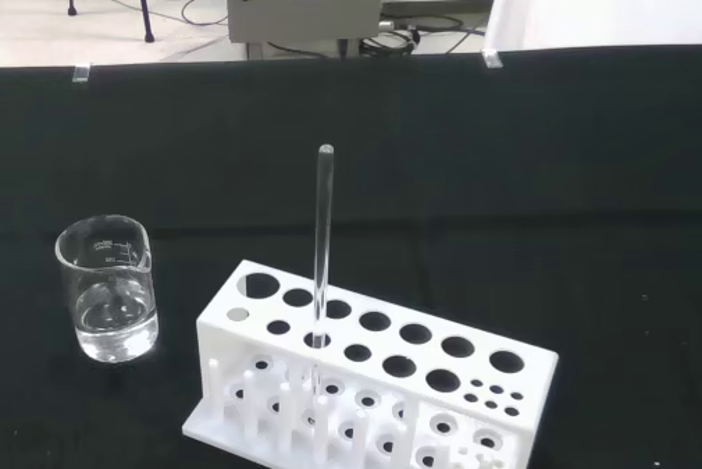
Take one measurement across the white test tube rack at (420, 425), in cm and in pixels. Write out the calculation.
True size ~ 22.7 cm
Edges: (200, 356), (529, 455)
Apparent size = sqrt((529 - 200)**2 + (455 - 356)**2) = 344 px
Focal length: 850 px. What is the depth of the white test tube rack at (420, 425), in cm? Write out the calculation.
Depth = focal length * true size / apparent size = 850 * 22.7 / 344 = 56.1 cm
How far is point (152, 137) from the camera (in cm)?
92.1
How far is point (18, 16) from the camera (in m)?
2.907
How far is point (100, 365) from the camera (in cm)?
66.4
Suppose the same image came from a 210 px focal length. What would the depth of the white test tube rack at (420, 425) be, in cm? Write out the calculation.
Depth = focal length * true size / apparent size = 210 * 22.7 / 344 = 13.9 cm
